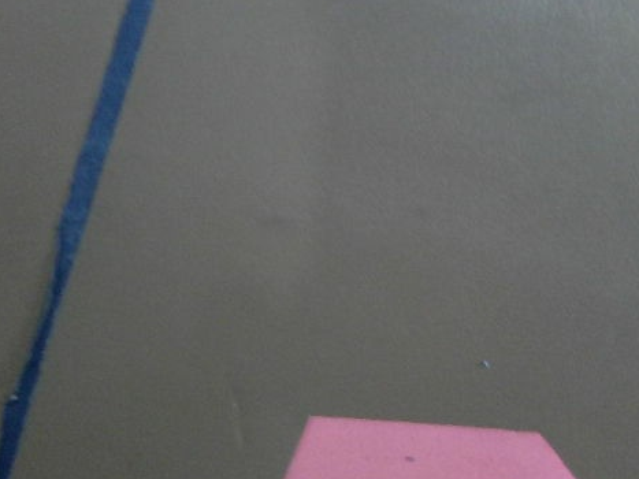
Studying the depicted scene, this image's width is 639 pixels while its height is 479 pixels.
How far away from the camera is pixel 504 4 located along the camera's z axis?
20.6 centimetres

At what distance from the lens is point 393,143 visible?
0.692ft

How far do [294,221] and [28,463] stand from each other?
0.405 ft

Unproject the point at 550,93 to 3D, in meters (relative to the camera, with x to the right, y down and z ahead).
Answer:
(0.077, -0.048, 0.203)

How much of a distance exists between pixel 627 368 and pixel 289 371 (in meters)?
0.109

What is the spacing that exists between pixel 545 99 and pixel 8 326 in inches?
7.87

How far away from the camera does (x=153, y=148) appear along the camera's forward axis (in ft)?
0.736

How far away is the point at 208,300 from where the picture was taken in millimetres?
220

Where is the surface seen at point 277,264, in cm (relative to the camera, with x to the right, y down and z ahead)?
(-1.4, 0.8, 21.6)

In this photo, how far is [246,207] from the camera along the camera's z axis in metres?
0.218

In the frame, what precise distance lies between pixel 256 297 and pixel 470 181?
8.2cm

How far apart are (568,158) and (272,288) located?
0.352 feet

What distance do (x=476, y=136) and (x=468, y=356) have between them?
73mm

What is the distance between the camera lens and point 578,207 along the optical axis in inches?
7.91

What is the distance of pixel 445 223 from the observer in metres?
0.208

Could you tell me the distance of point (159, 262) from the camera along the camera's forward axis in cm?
22.3

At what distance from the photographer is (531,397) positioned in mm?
202

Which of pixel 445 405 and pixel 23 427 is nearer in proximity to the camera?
pixel 445 405

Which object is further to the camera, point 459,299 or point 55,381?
point 55,381

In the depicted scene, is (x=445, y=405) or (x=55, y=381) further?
(x=55, y=381)

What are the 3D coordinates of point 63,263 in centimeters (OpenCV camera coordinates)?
(-8.9, 0.8, 22.8)
